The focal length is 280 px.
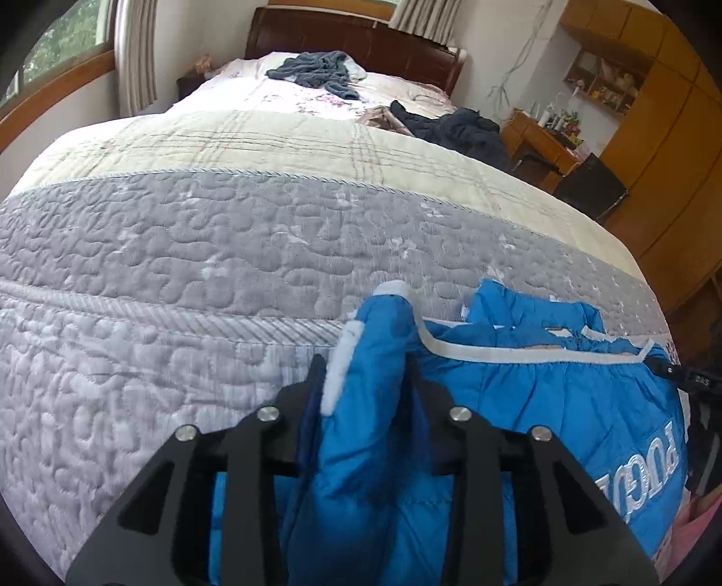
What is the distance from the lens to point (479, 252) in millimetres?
256

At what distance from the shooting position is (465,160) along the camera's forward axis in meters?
0.396

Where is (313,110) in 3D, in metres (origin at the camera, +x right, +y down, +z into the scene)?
(-0.220, -0.866, 1.043)

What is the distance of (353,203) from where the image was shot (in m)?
0.245

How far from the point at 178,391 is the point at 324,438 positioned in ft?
0.319

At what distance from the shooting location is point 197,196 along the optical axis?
0.205 m

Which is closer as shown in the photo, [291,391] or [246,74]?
[291,391]

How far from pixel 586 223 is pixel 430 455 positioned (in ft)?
2.157

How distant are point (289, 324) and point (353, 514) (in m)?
0.116

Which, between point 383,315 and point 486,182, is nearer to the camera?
point 383,315

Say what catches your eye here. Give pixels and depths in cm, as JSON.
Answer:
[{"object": "dark garment", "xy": [456, 126], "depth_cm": 49.5}, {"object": "bright blue padded jacket", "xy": [519, 397], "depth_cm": 14.5}, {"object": "wooden desk", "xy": [542, 140], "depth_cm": 173.2}]

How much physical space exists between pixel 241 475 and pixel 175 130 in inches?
16.22

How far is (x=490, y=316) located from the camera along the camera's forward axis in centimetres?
18.5

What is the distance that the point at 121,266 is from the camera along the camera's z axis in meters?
0.151

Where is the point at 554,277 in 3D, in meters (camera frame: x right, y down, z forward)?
(0.228, -0.028, 0.275)

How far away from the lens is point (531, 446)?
63 mm

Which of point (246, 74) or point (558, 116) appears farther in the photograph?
point (558, 116)

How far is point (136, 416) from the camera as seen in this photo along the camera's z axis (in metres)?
0.110
